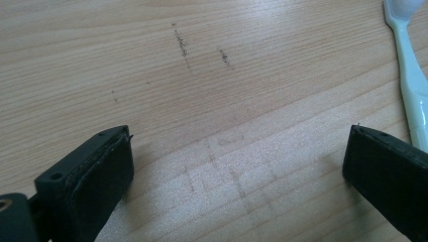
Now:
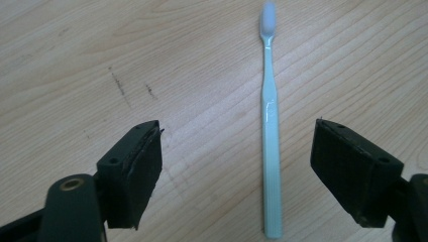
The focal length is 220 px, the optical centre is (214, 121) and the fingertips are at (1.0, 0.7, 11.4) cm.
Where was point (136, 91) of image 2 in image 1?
[205, 55]
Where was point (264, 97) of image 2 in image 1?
[411, 90]
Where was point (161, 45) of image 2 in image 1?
[247, 12]
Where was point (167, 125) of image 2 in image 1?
[244, 106]
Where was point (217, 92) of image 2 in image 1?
[327, 75]
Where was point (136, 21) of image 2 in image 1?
out of view
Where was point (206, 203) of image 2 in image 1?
out of view
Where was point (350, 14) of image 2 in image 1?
out of view
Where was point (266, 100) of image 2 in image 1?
[417, 93]
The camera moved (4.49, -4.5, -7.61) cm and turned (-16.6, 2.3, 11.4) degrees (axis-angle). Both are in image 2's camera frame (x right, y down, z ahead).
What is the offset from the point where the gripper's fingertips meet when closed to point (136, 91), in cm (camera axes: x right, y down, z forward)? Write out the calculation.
Same point in image 1: (205, 55)
Lens distortion: small
Without the rotation = (205, 55) rotated by (16.6, -2.3, -11.4) degrees = (172, -19)
Disparity in y = -19 - 91 = -110 px
Pixels from centre = -19 - 121 = -140 px
Depth = (focal length * move down - pixels from centre * move ahead) / disparity = (220 * (-4.5) - (-140) * (-7.61)) / (-110) = (-990 - 1065.4) / (-110) = -2055.4 / (-110) = 18.7 cm
Right of the camera = (x - centre x) * depth / focal length = (136 - 214) * 18.7 / 220 = -6.6 cm
Down from the camera = (y - centre y) * depth / focal length = (91 - 121) * 18.7 / 220 = -2.5 cm
Offset = (right, down, depth) - fingertips = (-6.6, -2.5, 18.7) - (1.0, 0.7, 11.4) = (-7.6, -3.2, 7.3) cm
Would closing now pinch that exact spot? no
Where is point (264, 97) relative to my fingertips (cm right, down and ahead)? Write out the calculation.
Same point in image 1: (411, 90)
Lens distortion: small
Without the rotation = (411, 90) rotated by (16.6, -2.3, -11.4) degrees = (400, -19)
Disparity in x = 400 - 264 = 136 px
Pixels from centre = 400 - 214 = 186 px
Depth = (focal length * move right - pixels from centre * move ahead) / disparity = (220 * 4.49 - 186 * (-7.61)) / 136 = (987.8 - (-1415.46)) / 136 = 2403.26 / 136 = 17.7 cm
Right of the camera = (x - centre x) * depth / focal length = (264 - 214) * 17.7 / 220 = 4.0 cm
Down from the camera = (y - centre y) * depth / focal length = (97 - 121) * 17.7 / 220 = -1.9 cm
Offset = (right, down, depth) - fingertips = (4.0, -1.9, 17.7) - (1.0, 0.7, 11.4) = (3.0, -2.6, 6.3) cm
Would closing now pinch that exact spot? no
